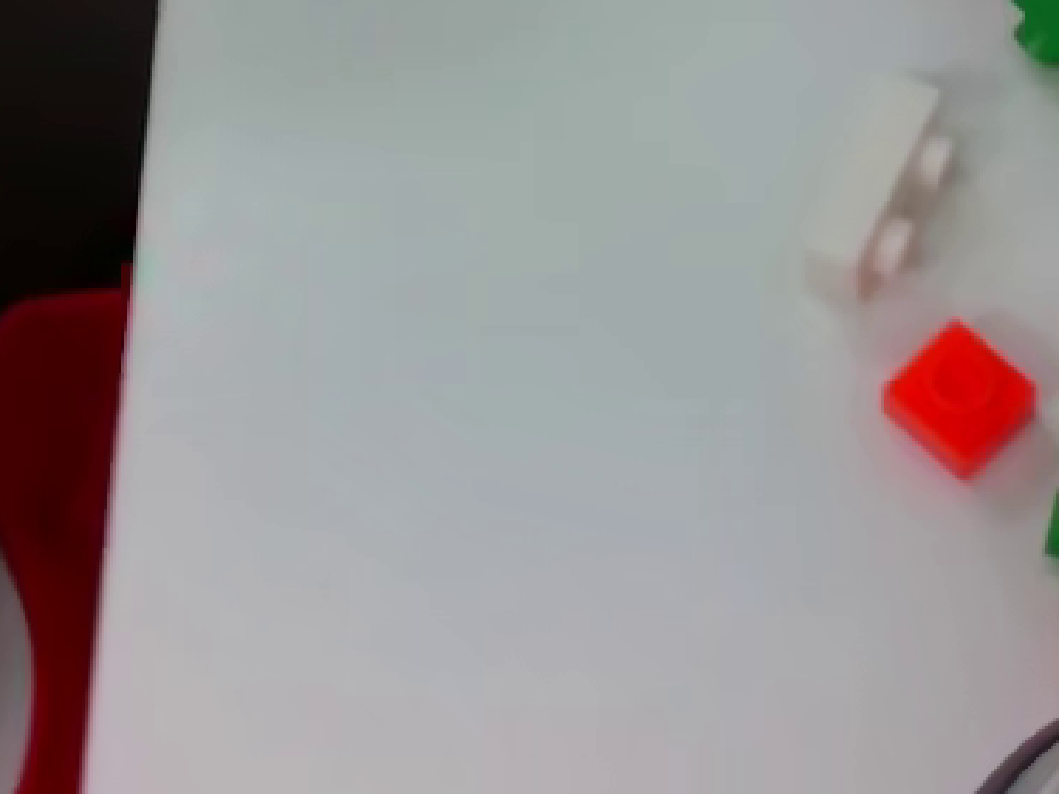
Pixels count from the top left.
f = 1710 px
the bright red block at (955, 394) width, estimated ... 17 millimetres
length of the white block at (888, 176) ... 35 millimetres
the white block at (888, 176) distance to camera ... 256 millimetres
